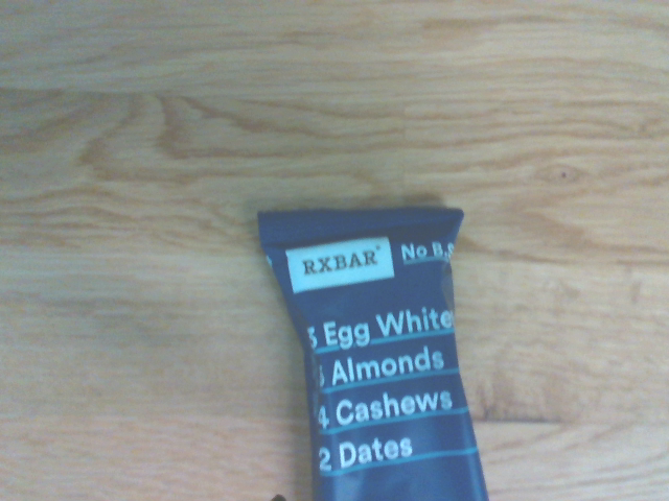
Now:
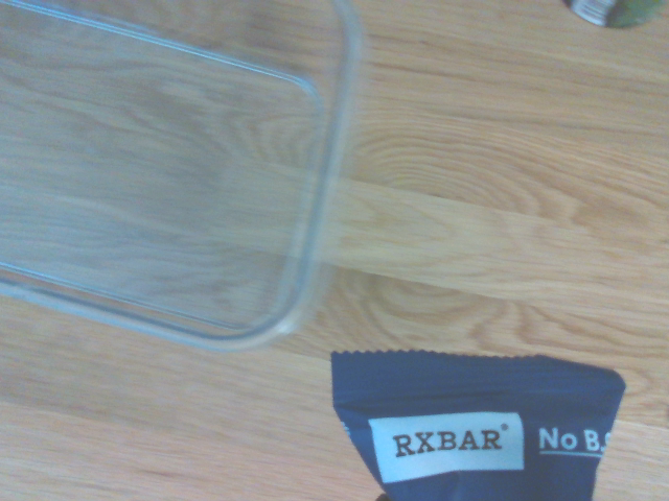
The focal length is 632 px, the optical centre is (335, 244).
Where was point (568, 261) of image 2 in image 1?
[235, 18]
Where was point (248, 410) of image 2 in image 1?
out of view
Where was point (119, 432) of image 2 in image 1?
out of view
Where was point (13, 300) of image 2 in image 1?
out of view
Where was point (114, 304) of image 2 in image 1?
out of view
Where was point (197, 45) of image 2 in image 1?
out of view
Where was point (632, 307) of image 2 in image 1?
[343, 76]
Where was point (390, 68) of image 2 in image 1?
out of view
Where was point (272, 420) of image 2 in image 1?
out of view
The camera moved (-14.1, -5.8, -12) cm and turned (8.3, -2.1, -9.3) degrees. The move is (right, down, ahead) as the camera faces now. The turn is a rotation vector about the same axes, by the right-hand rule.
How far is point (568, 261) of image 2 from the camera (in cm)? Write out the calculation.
In image 1: (235, 18)
Lens distortion: small
With the camera's turn undone = (235, 18) rotated by (-8.3, 2.1, 9.3) degrees = (291, 107)
Disparity in x = 291 - 568 = -277 px
Pixels from centre = 291 - 335 = -44 px
Depth = (focal length * move right - pixels from centre * move ahead) / disparity = (632 * (-14.1) - (-44) * (-12)) / (-277) = (-8911.2 - 528) / (-277) = -9439.2 / (-277) = 34.1 cm
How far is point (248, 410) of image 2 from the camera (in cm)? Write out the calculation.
In image 1: out of view, so can't triangulate
Depth ≈ 31.7 cm
